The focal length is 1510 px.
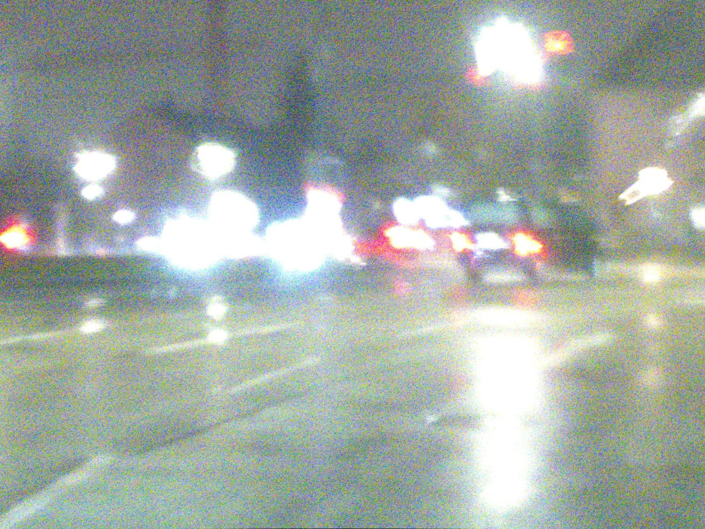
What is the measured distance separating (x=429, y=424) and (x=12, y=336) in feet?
26.4

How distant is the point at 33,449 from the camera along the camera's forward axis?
9858 mm

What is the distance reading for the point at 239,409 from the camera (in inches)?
470

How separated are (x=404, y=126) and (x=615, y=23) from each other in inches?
275

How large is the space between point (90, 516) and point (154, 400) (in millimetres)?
4878

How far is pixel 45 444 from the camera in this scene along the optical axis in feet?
32.9

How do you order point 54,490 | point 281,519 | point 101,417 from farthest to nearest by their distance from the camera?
point 101,417 → point 54,490 → point 281,519

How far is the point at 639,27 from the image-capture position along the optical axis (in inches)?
1774

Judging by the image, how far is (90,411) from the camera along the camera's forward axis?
11.8 meters

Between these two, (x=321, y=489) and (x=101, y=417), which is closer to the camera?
(x=321, y=489)

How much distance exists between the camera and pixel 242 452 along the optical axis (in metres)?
9.82

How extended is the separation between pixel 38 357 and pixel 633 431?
291 inches

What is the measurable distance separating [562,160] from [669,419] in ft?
112

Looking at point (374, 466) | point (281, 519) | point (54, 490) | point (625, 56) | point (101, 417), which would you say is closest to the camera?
point (281, 519)

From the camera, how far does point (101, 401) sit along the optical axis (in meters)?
12.4

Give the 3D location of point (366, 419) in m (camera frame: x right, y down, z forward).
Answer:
(0.11, 1.17, 11.46)

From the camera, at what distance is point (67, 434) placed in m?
10.5

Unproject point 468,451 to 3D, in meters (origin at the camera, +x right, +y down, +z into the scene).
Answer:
(0.75, 1.20, 9.82)

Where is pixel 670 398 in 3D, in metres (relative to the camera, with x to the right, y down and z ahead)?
(2.70, 1.13, 12.84)

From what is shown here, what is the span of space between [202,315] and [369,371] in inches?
288

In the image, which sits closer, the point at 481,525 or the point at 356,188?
the point at 481,525

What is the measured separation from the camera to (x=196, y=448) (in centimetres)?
989

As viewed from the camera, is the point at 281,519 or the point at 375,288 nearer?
the point at 281,519
